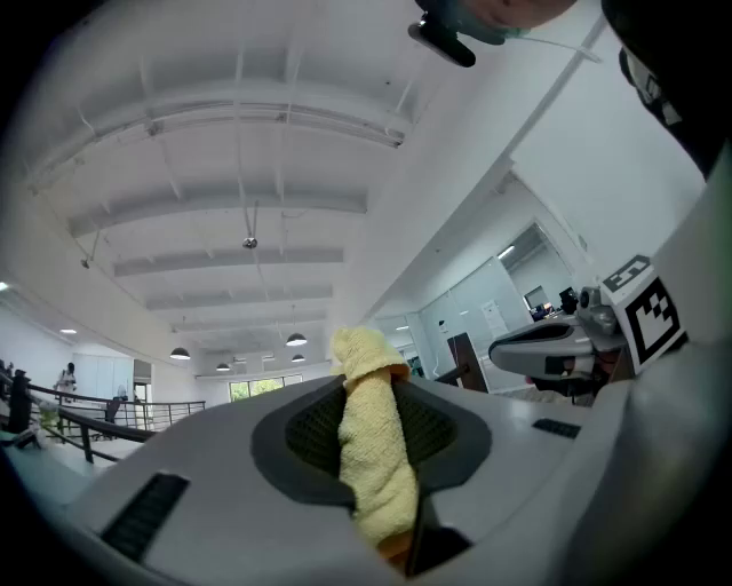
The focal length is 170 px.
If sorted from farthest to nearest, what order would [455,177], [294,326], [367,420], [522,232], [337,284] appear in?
[294,326], [337,284], [522,232], [455,177], [367,420]

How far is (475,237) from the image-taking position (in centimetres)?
286.3

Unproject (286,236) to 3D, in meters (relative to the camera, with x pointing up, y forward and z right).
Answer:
(1.032, 2.982, -1.493)

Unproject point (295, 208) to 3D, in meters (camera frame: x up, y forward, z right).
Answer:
(1.200, 2.263, -1.024)

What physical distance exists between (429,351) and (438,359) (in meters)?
0.313

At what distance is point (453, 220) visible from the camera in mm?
1381

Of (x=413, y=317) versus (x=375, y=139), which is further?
(x=413, y=317)

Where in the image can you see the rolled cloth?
(373, 448)

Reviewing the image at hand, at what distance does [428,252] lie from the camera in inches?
70.48

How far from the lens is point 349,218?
3.040 m

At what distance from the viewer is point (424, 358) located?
4.016m

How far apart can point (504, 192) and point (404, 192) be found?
203.1 centimetres

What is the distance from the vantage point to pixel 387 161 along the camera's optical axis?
2147 mm

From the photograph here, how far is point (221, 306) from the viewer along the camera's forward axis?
353.1 cm

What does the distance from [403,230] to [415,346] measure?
3.149 m

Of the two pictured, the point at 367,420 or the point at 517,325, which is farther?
the point at 517,325

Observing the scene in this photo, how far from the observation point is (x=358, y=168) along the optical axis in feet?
7.249

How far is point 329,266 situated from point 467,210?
3.252m
